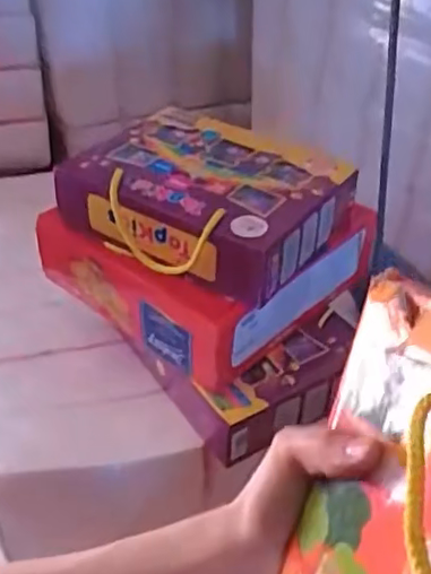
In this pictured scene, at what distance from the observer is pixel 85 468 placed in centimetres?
67.3

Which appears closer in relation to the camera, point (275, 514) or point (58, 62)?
point (275, 514)

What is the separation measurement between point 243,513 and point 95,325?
50.8 cm

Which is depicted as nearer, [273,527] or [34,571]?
[273,527]

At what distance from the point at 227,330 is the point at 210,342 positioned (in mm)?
25

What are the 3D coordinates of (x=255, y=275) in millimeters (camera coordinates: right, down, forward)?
(35, -11, 592)

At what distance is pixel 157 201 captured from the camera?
62.3cm

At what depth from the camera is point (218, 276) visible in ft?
2.009

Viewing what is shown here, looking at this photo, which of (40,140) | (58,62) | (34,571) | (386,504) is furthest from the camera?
(58,62)

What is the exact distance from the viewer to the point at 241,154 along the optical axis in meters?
0.701

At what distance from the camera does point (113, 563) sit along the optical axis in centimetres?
35.2

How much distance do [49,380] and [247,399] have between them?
23.5 cm

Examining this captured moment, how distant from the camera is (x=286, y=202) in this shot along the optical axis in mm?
630

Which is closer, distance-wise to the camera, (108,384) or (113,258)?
(113,258)

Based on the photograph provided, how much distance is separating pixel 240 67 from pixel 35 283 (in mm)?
583

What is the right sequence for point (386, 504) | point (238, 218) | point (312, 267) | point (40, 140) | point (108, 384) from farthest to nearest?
point (40, 140), point (108, 384), point (312, 267), point (238, 218), point (386, 504)

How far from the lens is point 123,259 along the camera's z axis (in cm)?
66.7

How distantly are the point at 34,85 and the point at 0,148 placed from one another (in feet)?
0.365

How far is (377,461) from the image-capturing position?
0.265 meters

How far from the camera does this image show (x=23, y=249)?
2.934ft

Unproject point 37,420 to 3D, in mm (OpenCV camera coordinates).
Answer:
(-188, 142, 713)

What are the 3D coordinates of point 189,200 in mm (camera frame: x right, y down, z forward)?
(-24, -80, 619)

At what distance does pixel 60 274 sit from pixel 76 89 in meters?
0.669
